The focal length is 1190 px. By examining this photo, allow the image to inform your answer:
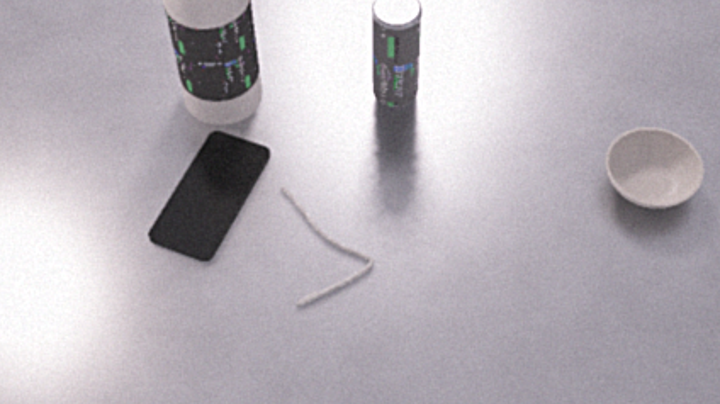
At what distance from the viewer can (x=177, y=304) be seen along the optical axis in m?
1.176

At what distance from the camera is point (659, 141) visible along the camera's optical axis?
1256mm

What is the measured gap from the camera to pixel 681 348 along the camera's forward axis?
44.94 inches

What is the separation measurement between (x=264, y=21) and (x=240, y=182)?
236 mm

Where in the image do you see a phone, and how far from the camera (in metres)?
(209, 196), 1.238 metres

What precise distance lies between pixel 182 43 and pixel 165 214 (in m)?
0.177

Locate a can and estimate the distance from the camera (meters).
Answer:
(396, 48), 1.227 meters

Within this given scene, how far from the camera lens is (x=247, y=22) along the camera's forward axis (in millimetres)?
1203

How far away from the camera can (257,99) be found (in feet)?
4.279

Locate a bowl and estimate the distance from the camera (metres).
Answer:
[654, 167], 1.256 metres

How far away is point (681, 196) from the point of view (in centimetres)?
122.2

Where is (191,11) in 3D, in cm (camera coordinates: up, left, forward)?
(18.6, 16.5, 115.3)

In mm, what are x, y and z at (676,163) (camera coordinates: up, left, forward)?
(40, -331, 1251)

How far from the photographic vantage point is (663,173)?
1251 millimetres

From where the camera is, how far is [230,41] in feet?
3.931
